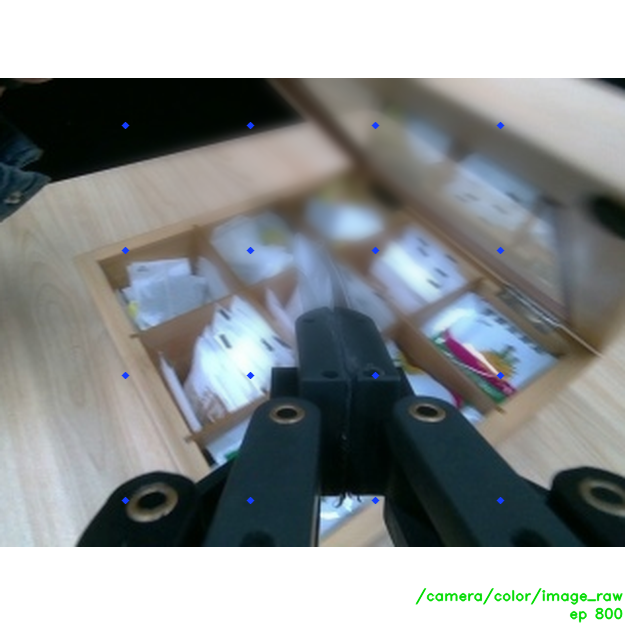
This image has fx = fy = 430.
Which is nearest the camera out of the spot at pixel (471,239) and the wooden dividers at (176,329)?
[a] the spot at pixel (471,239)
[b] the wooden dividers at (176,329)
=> b
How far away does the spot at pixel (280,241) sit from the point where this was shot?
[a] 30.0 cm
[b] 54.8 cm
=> a
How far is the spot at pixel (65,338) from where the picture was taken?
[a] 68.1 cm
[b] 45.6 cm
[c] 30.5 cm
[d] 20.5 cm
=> c
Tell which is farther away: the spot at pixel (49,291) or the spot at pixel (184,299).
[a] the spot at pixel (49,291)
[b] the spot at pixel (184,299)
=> a
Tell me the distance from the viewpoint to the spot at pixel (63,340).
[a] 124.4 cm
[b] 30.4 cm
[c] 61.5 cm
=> b
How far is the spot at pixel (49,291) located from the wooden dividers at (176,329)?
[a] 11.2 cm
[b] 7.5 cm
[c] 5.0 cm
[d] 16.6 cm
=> d
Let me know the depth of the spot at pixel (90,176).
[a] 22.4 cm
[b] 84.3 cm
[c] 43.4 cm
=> c
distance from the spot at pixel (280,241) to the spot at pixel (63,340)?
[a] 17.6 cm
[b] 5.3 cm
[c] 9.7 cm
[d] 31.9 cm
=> a
